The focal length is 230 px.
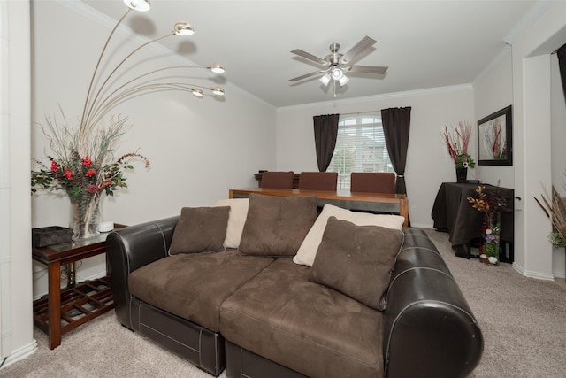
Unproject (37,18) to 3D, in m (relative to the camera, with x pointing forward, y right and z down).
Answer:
(1.85, -2.00, -1.39)

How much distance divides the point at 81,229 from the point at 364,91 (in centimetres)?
458

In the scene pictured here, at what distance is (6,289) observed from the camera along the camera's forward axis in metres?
1.33

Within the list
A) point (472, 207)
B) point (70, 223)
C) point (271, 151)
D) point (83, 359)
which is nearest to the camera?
point (83, 359)

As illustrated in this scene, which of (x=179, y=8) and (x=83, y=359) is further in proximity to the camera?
(x=179, y=8)

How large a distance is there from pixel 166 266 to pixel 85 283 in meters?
1.12

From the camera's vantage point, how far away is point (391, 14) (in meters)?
2.22

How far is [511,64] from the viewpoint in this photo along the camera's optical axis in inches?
108

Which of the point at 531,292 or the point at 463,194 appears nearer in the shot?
the point at 531,292

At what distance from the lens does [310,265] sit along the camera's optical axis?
1588 millimetres

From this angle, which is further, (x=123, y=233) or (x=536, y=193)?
(x=536, y=193)

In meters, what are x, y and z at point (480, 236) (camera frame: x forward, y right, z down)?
(2.88, 2.51, 0.61)

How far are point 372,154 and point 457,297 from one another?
13.8 ft

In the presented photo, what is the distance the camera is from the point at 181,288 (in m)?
1.38

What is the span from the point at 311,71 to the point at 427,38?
146 cm

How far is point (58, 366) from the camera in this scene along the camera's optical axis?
134 cm

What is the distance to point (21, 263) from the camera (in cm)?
140

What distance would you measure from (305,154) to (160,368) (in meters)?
4.61

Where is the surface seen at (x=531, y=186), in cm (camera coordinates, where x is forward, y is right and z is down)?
(238, 261, -3)

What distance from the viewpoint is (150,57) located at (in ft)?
8.96

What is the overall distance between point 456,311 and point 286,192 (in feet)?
7.55

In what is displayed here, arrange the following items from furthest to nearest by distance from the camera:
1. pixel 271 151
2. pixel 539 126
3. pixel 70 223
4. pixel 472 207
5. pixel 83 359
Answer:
pixel 271 151 → pixel 472 207 → pixel 539 126 → pixel 70 223 → pixel 83 359

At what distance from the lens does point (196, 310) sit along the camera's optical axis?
128 cm
